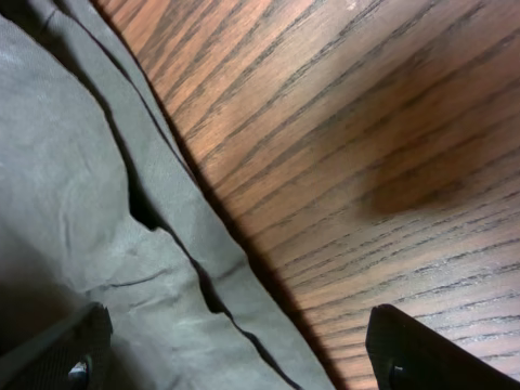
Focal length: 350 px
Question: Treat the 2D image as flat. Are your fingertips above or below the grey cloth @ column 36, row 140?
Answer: Below.

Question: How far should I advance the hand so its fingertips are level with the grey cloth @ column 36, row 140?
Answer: Approx. 3.6 in.

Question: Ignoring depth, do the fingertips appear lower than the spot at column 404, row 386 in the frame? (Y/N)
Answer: N.

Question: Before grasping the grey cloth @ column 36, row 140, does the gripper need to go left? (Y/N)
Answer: Y

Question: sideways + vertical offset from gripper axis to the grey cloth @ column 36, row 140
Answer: Left by 3.9 in, up by 1.0 in.

